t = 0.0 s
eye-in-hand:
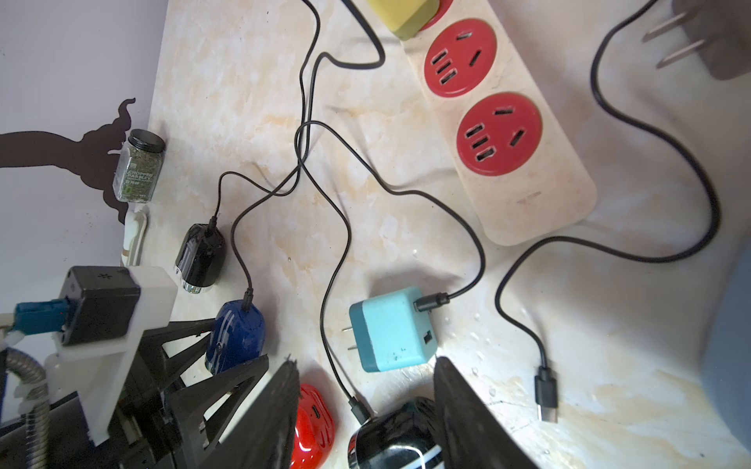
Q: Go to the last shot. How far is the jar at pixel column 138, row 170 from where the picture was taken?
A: 16.2 inches
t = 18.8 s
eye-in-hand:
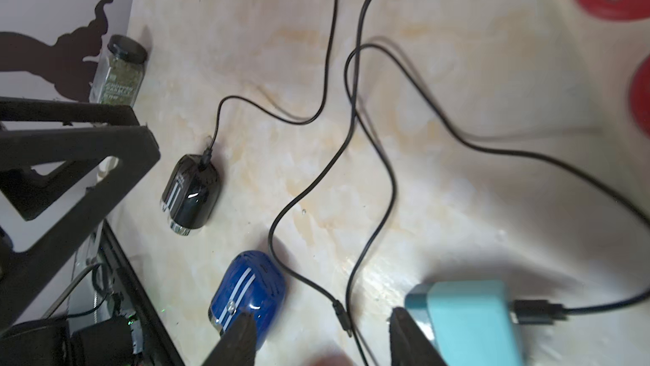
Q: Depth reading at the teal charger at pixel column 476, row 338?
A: 4.9 inches
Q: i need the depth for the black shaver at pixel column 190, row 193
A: 10.5 inches
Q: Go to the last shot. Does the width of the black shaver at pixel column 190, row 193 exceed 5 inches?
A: no
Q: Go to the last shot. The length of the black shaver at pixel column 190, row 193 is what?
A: 3.3 inches
